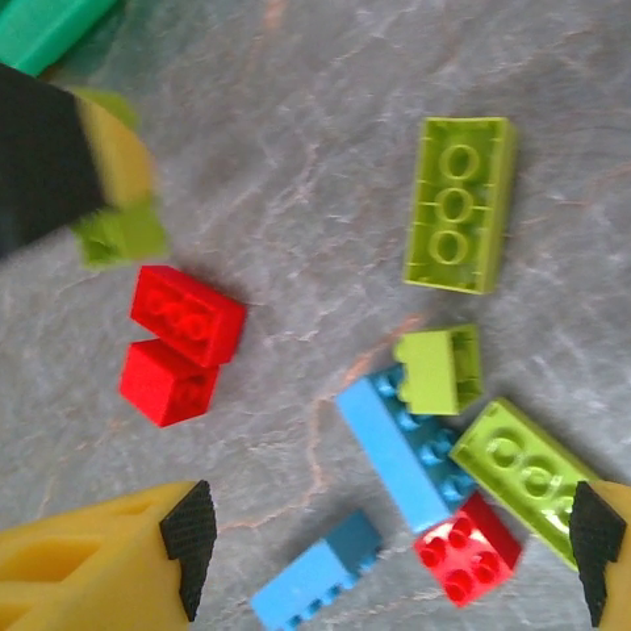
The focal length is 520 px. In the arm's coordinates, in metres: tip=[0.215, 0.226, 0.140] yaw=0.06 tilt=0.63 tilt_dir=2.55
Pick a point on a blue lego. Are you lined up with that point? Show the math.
Blue lego: pixel (408, 446)
Spot straight below the gripper: (550, 374)
Offset right in the image ≈ -0.047 m
Offset up in the image ≈ -0.026 m
Image right, in the arm's axes = (cos(yaw), sin(yaw)) = (cos(0.06), sin(0.06)) = (0.998, 0.060)
Image up, in the arm's axes = (-sin(yaw), cos(yaw)) = (-0.060, 0.998)
Move = offset right × image right + offset up × image up = -0.047 × (0.998, 0.060) + (-0.026) × (-0.060, 0.998) = (-0.045, -0.029) m
Target = tip + move = (0.215, 0.226) + (-0.045, -0.029) = (0.170, 0.197) m
Distance to move = √((-0.045)² + (-0.029)²) = 0.054 m
Lined up (within 0.02 m)? 0.054 ≥ 0.02, so no
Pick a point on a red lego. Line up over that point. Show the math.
Red lego: pixel (469, 552)
Spot straight below the gripper: (550, 374)
Offset right in the image ≈ -0.025 m
Offset up in the image ≈ -0.072 m
Image right, in the arm's axes = (cos(yaw), sin(yaw)) = (cos(0.06), sin(0.06)) = (0.998, 0.060)
Image up, in the arm's axes = (-sin(yaw), cos(yaw)) = (-0.060, 0.998)
Move = offset right × image right + offset up × image up = -0.025 × (0.998, 0.060) + (-0.072) × (-0.060, 0.998) = (-0.021, -0.073) m
Target = tip + move = (0.215, 0.226) + (-0.021, -0.073) = (0.194, 0.153) m
Distance to move = √((-0.021)² + (-0.073)²) = 0.076 m
Lined up before the move (within 0.02 m)? 0.076 ≥ 0.02, so no
